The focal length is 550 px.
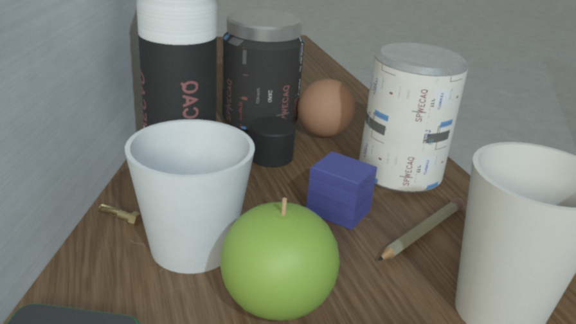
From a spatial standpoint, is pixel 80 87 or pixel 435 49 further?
pixel 435 49

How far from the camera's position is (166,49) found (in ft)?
1.322

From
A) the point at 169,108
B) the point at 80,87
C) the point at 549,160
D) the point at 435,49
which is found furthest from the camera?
the point at 435,49

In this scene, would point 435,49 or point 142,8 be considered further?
point 435,49

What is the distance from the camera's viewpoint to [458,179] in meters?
0.491

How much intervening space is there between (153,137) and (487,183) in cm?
20.9

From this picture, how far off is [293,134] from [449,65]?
14.3 centimetres

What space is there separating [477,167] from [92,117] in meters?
0.268

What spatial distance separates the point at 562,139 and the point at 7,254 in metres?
2.591

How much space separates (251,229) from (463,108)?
8.532 ft

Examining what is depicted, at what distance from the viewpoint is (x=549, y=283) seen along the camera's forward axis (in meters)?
0.293

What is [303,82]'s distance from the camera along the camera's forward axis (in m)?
0.683

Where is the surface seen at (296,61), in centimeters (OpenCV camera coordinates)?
(0.8, -9.5, 52.1)

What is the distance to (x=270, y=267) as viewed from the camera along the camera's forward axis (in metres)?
0.289

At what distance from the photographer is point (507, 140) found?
2.431 metres

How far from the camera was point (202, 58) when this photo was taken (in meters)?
0.415

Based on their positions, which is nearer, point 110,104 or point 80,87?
point 80,87

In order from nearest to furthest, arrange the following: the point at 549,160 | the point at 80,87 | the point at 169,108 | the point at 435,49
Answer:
the point at 549,160 → the point at 80,87 → the point at 169,108 → the point at 435,49

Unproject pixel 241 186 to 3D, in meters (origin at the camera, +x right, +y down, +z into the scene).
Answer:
(-0.029, 0.015, 0.337)

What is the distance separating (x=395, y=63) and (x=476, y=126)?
2.263 metres

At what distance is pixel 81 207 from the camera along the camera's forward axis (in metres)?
0.398

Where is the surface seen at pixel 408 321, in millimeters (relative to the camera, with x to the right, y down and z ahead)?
(72, 96, 330)

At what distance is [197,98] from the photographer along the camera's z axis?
0.427 m
